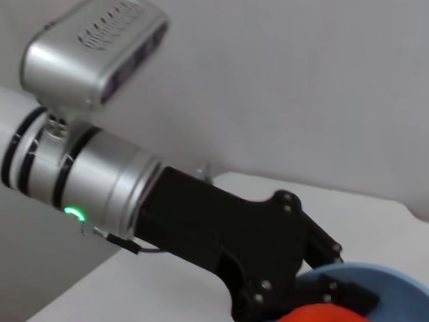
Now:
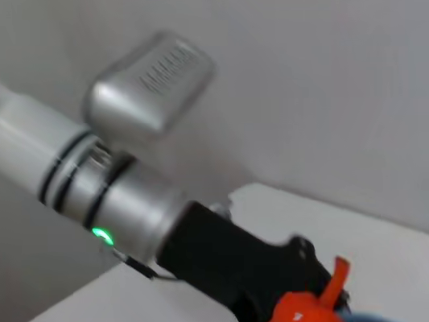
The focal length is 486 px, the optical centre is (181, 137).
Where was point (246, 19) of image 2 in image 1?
[199, 5]
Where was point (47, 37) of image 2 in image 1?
[1, 43]
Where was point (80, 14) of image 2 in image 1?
[33, 17]
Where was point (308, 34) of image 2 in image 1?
[260, 13]
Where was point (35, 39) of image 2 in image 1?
out of view
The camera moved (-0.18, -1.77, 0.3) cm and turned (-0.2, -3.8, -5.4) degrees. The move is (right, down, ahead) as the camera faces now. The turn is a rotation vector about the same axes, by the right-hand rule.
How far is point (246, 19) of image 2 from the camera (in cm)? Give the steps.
Match in image 1: (199, 5)
Lens distortion: small
Without the rotation = (199, 5) rotated by (0.2, 3.8, 5.4) degrees = (244, 6)
Parallax in y = 6 - 19 = -13 px
Pixels from centre = 6 - 137 = -131 px
Depth = (focal length * move down - pixels from centre * move ahead) / parallax = (486 * (-1.77) - (-131) * 0.3) / (-13) = (-860.22 - (-39.3)) / (-13) = -820.92 / (-13) = 63.1 cm
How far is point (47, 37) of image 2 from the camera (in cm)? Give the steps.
Match in image 1: (1, 43)
Lens distortion: small
Without the rotation = (1, 43) rotated by (0.2, 3.8, 5.4) degrees = (46, 29)
Parallax in y = 29 - 37 = -8 px, too small to triangulate
Estimated depth ~ 104.1 cm
